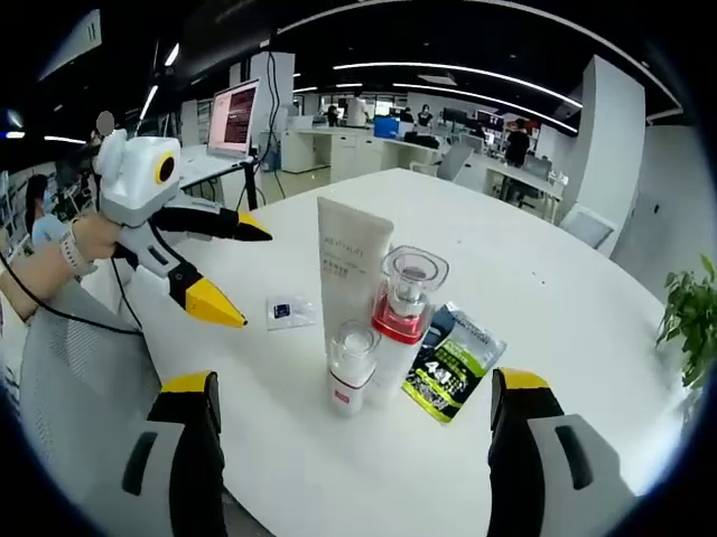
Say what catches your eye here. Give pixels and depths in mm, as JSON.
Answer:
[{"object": "tall white squeeze tube", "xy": [350, 280], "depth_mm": 167}]

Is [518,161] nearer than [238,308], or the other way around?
[238,308]

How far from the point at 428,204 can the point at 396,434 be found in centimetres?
65.8

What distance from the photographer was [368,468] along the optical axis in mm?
163

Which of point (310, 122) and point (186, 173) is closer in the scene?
point (186, 173)

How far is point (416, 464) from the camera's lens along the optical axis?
0.539 ft

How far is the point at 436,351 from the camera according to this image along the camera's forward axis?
27.2 centimetres

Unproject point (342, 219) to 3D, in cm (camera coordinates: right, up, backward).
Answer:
(-0.8, 3.2, -15.2)

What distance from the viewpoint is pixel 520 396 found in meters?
0.067

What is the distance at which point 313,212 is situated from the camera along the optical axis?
23.39 inches

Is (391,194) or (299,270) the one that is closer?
(299,270)

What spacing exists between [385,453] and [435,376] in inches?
4.22

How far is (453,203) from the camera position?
739 mm

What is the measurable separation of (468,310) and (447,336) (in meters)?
0.077

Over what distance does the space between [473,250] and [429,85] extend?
19.176 ft

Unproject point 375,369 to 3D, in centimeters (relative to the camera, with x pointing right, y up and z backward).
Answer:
(1.7, -8.0, -17.7)

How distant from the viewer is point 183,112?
327.6 centimetres

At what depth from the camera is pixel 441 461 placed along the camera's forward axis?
0.539ft
